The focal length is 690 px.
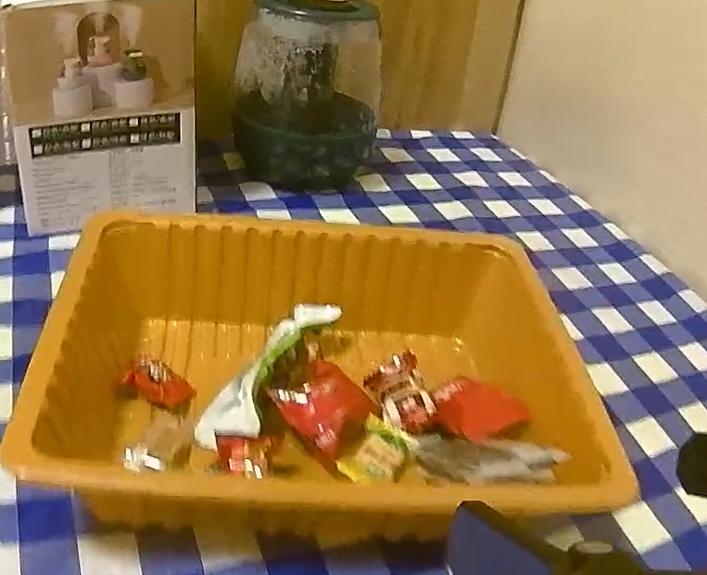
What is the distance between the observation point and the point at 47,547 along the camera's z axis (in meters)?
0.277

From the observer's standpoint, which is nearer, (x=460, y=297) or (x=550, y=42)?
(x=460, y=297)

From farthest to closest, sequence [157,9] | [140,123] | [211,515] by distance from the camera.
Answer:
[140,123]
[157,9]
[211,515]

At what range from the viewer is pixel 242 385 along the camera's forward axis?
1.131ft

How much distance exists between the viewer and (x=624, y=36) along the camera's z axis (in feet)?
2.004

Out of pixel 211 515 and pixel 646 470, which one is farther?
pixel 646 470

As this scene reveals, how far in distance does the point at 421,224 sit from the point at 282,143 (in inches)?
5.28

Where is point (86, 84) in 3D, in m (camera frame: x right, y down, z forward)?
(-0.179, -0.143, 0.439)

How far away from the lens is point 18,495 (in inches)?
11.67

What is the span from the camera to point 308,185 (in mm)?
593

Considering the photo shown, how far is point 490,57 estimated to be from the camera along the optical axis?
2.459 ft

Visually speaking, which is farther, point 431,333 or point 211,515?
point 431,333

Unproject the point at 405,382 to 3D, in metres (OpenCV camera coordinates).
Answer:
(0.029, 0.052, 0.381)

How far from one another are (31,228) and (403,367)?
0.299m

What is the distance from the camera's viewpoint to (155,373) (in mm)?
359

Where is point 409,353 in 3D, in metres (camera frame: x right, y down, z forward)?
(0.032, 0.038, 0.400)

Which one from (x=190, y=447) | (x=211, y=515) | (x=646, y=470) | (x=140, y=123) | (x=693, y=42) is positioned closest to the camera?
(x=211, y=515)

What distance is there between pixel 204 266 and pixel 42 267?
0.433 ft

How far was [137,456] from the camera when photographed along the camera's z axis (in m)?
0.327

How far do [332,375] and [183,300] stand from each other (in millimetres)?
118

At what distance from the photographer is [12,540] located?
10.81 inches

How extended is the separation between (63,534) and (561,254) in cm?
46.1

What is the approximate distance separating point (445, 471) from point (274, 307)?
17.3cm
